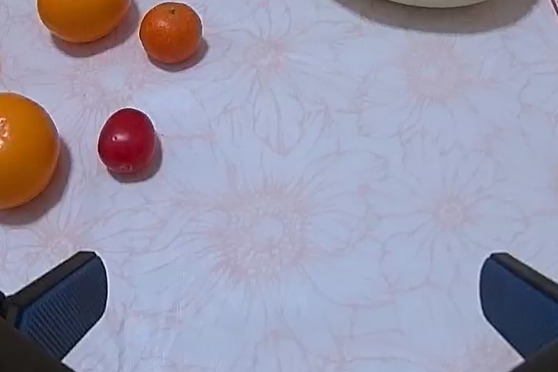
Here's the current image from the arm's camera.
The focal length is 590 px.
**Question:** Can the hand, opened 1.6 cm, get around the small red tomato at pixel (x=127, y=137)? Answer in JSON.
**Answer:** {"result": false}

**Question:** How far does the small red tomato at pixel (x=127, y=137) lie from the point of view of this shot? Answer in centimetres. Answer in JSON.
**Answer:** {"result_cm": 28.7}

